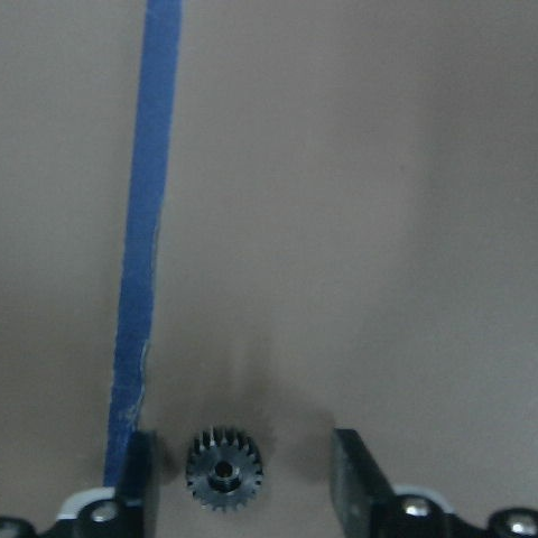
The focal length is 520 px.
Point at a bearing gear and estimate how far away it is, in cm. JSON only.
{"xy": [225, 475], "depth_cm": 15.1}
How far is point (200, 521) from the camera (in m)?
0.158
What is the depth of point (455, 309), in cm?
15.0
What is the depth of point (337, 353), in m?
0.152
